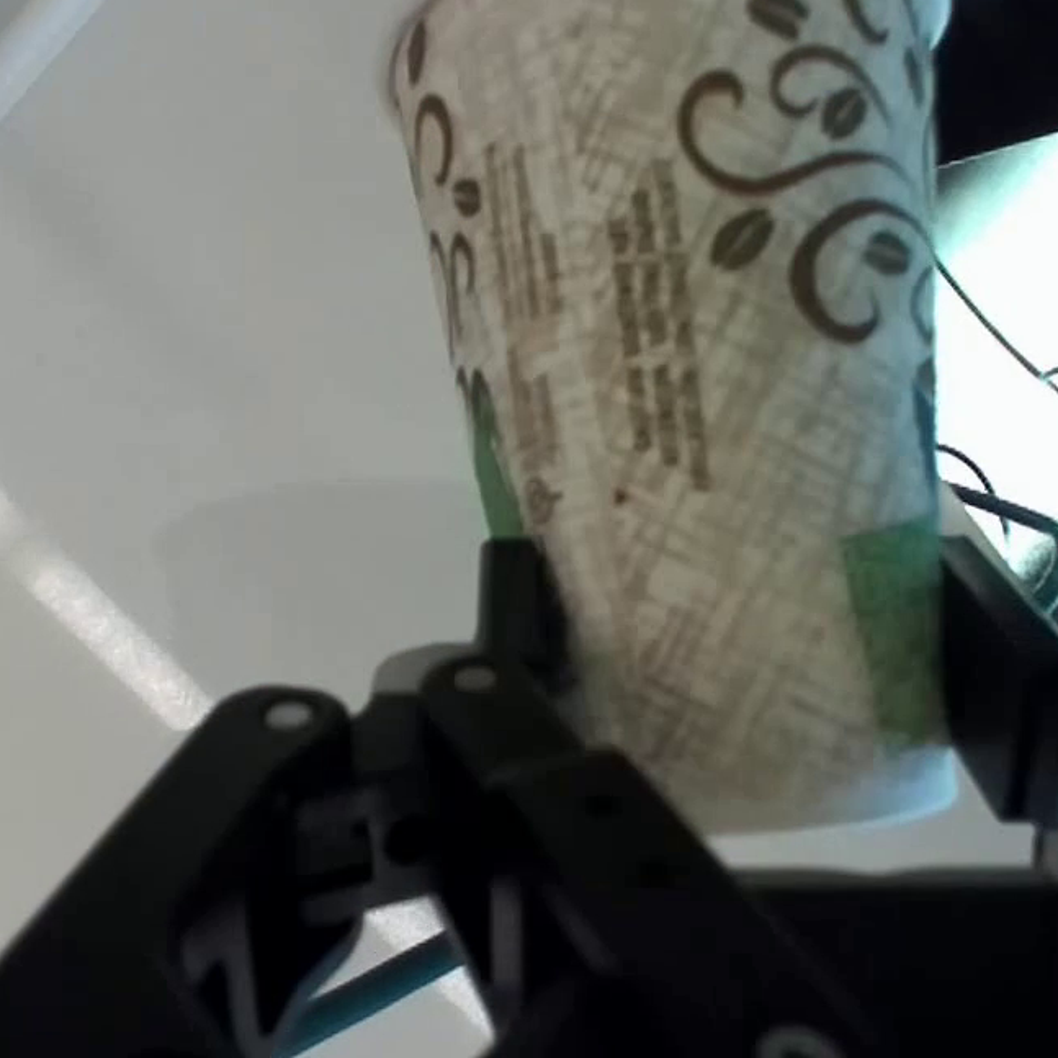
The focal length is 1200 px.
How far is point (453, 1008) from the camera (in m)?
0.377
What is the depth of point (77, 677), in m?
0.345
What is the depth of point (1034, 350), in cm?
122.9
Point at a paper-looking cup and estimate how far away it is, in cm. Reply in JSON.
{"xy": [671, 373], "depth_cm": 14.7}
